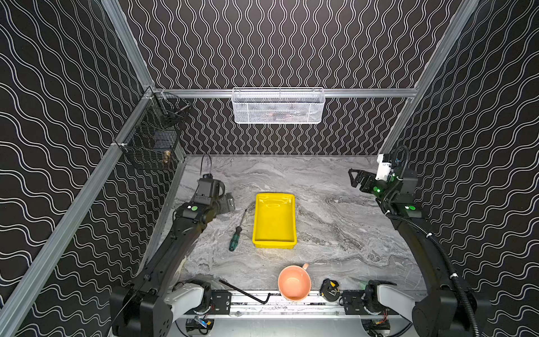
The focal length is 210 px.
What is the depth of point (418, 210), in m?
0.559
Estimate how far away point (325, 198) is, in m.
1.049
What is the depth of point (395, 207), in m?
0.576
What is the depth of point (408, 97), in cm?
95.9
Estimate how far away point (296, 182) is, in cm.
110.8
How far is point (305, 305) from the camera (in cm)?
77.1
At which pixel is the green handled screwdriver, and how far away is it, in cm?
(234, 240), 88.4 cm
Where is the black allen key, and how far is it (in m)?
(264, 302), 0.763 m
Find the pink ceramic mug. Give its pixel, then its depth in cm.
(294, 281), 80.0 cm
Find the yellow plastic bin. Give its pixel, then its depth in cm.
(275, 215), 98.4 cm
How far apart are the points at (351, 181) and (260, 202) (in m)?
0.437
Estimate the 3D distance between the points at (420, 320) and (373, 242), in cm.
48.2
